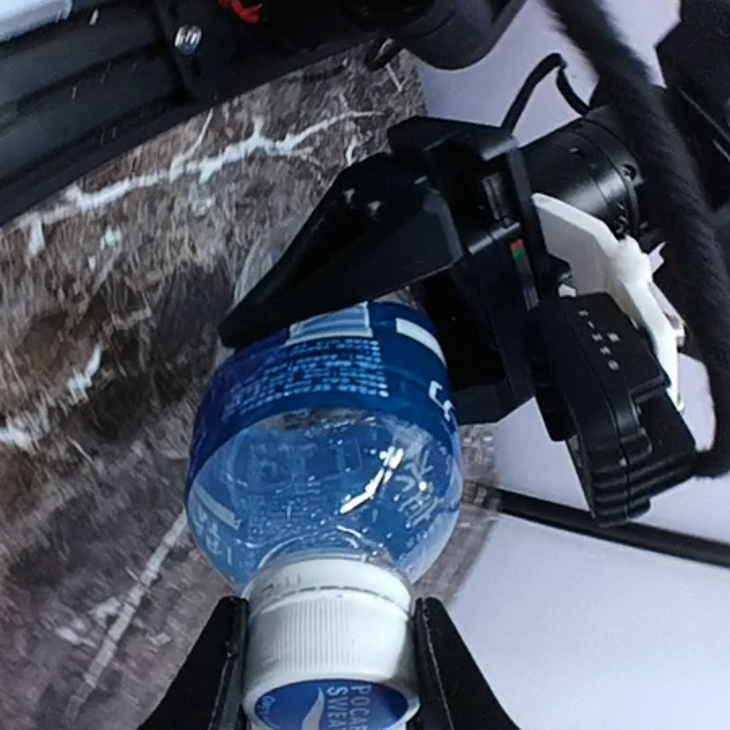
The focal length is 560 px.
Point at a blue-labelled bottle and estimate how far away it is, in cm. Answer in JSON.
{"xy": [323, 495], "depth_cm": 11.4}
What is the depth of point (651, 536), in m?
0.71
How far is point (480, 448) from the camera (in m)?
0.69
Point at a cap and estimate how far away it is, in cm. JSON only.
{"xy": [331, 661], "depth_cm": 7.1}
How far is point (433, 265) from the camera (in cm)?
15.1
